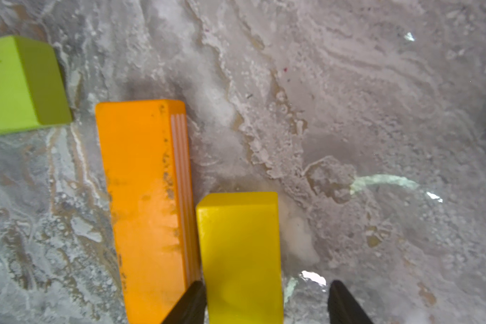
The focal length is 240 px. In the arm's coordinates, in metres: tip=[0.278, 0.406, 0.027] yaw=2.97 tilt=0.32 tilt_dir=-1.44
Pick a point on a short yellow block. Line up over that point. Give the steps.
Short yellow block: at (239, 264)
Where the gripper would land: (265, 295)
Offset right in the picture: about -0.009 m
Offset up in the picture: about 0.014 m
Picture right, in the arm's axes = (cos(yaw), sin(yaw)) = (cos(2.97), sin(2.97)) = (-0.985, 0.171)
Picture up, in the arm's axes = (-sin(yaw), cos(yaw)) = (-0.171, -0.985)
Move = offset right * picture right + offset up * picture up = -0.009 * (-0.985, 0.171) + 0.014 * (-0.171, -0.985) = (0.006, -0.015) m
Target = tip + move = (0.278, 0.406) + (0.006, -0.015) = (0.284, 0.391) m
Distance to move = sqrt(0.006^2 + (-0.015)^2) = 0.016 m
Already lined up (within 0.02 m)? 0.016 < 0.02, so yes
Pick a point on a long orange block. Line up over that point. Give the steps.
Long orange block: at (143, 208)
Where the gripper would land: (265, 295)
Offset right in the picture: about -0.046 m
Offset up in the picture: about 0.034 m
Picture right, in the arm's axes = (cos(yaw), sin(yaw)) = (cos(2.97), sin(2.97)) = (-0.985, 0.171)
Picture up, in the arm's axes = (-sin(yaw), cos(yaw)) = (-0.171, -0.985)
Move = offset right * picture right + offset up * picture up = -0.046 * (-0.985, 0.171) + 0.034 * (-0.171, -0.985) = (0.039, -0.041) m
Target = tip + move = (0.278, 0.406) + (0.039, -0.041) = (0.317, 0.365) m
Distance to move = sqrt(0.039^2 + (-0.041)^2) = 0.057 m
Already lined up (within 0.02 m)? 0.057 >= 0.02, so no
